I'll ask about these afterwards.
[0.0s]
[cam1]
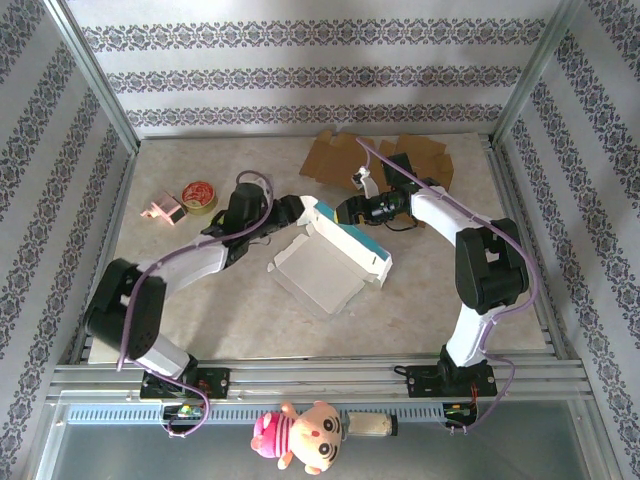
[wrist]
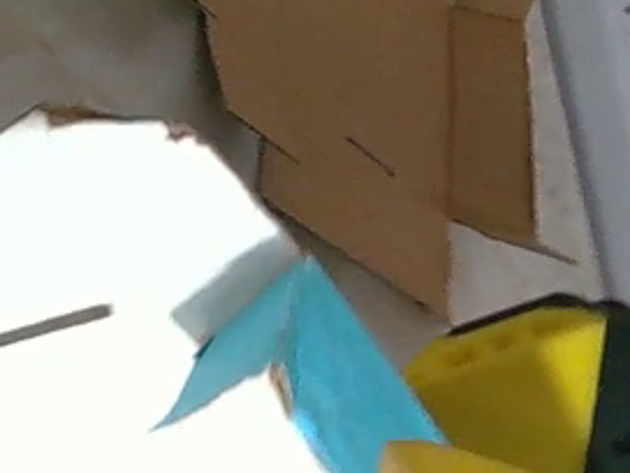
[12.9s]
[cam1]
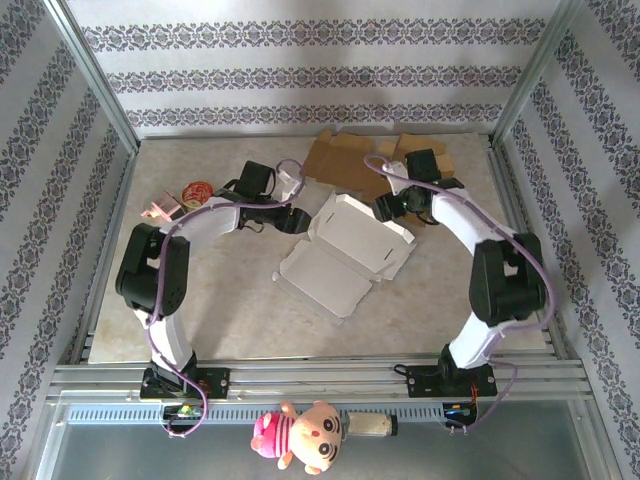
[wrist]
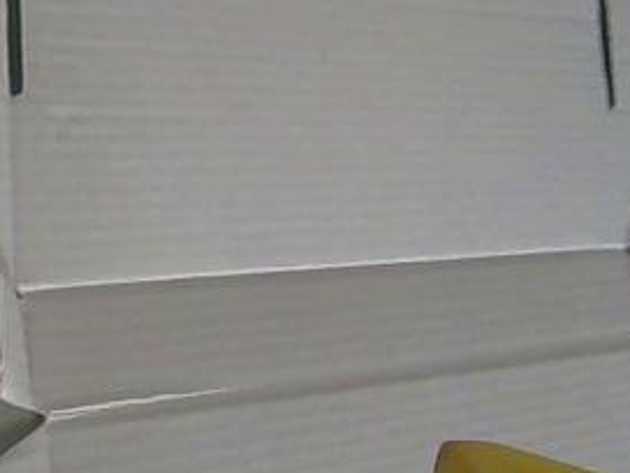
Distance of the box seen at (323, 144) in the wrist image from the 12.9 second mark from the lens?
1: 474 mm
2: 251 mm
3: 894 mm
2
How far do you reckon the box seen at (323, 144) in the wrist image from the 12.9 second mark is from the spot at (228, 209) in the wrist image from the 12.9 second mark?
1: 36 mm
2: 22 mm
1
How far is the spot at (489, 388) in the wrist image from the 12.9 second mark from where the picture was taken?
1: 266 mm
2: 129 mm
1
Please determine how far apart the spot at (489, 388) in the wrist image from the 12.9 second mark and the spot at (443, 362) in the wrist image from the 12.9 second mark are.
17 mm.
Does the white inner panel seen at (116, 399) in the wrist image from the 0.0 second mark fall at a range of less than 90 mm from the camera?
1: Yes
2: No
2
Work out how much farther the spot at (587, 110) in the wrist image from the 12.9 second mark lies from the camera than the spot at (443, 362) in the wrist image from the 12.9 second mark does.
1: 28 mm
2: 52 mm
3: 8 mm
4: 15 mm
2
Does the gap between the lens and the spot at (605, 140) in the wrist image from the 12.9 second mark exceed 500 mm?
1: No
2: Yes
1
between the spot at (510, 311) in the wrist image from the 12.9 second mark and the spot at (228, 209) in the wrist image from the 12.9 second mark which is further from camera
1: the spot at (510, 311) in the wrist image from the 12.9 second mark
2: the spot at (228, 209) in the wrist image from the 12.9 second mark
1
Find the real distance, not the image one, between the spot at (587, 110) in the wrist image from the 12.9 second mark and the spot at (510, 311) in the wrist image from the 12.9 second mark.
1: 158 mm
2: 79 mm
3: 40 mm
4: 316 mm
2
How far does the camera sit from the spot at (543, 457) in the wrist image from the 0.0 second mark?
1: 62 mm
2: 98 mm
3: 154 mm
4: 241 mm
4
